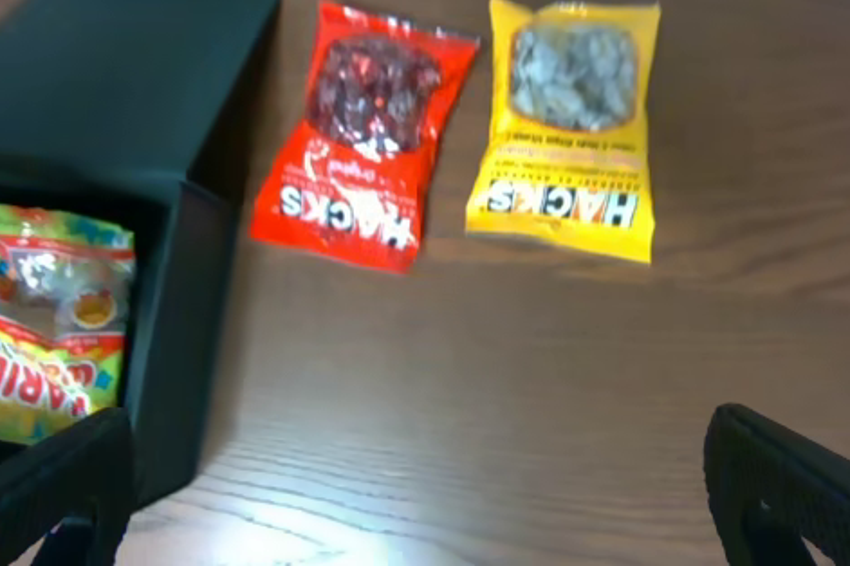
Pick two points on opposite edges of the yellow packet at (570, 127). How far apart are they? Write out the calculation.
Real size ≈ 15.8 cm
Endpoints: (557, 243), (584, 5)
Apparent size = sqrt((584 - 557)^2 + (243 - 5)^2) = 240 px
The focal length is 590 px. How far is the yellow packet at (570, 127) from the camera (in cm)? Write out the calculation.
Depth = focal length * real size / apparent size = 590 * 15.8 / 240 = 38.8 cm
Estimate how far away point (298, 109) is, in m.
0.412
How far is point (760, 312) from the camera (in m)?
0.355
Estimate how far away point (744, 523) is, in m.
0.083
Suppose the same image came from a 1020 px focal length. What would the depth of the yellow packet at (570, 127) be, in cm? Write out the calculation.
Depth = focal length * real size / apparent size = 1020 * 15.8 / 240 = 67.2 cm
